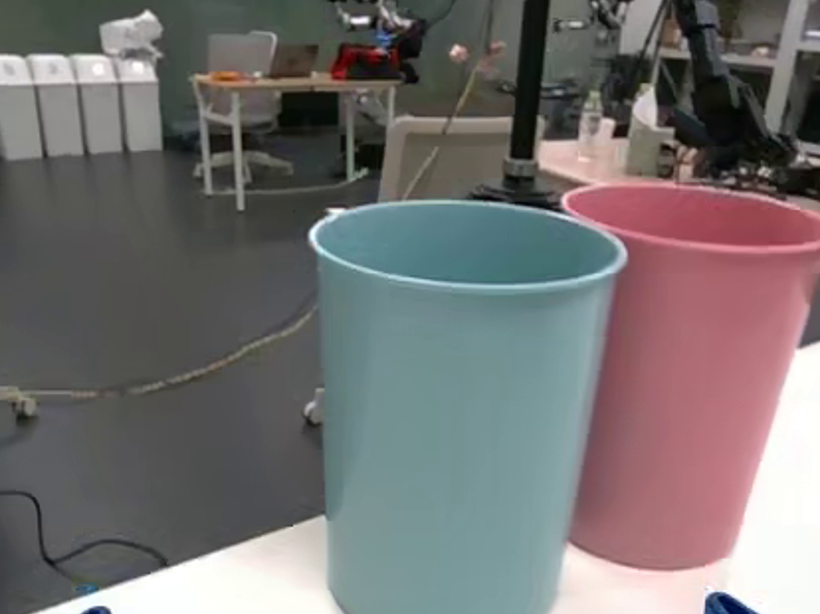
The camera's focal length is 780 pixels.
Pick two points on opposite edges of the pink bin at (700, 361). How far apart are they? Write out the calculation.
True size ≈ 26.5 cm
Edges: (698, 187), (698, 567)
Size in pixels = 567 − 187 = 380 px
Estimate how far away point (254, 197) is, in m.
5.210
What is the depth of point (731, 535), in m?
0.528
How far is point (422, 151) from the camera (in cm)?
190.4
